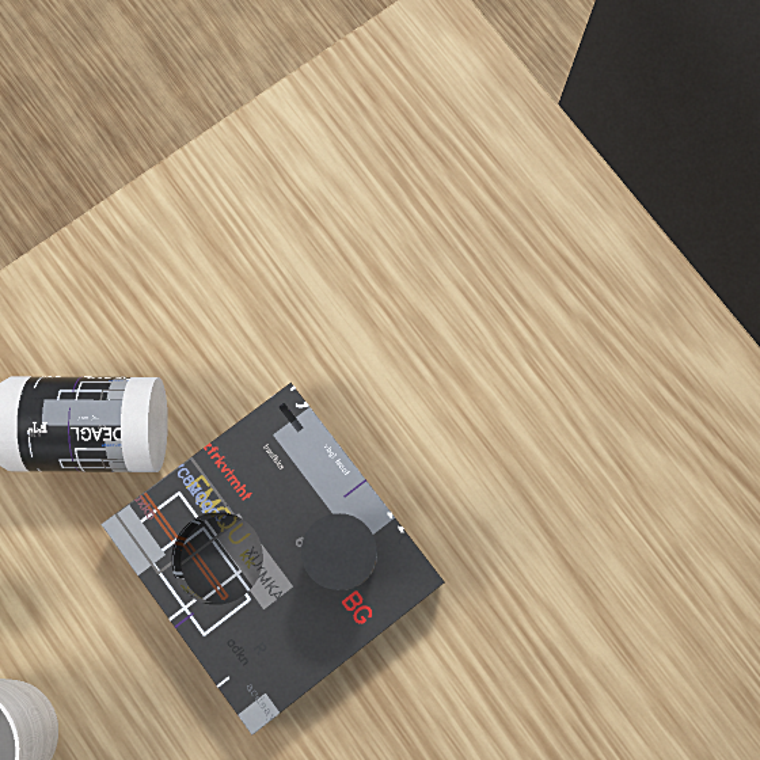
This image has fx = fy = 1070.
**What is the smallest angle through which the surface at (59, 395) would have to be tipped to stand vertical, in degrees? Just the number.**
62

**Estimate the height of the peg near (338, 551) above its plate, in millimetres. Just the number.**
45

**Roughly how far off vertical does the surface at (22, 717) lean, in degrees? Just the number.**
1

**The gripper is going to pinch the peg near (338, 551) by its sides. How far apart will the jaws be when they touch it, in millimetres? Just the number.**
40

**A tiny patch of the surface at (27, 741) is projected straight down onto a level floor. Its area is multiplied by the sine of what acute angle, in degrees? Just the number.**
1

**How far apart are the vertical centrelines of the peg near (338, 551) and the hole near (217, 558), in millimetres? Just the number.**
70

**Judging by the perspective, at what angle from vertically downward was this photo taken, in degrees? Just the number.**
11

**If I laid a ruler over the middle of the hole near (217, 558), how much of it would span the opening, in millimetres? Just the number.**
52

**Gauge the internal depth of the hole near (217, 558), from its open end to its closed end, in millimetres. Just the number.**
28

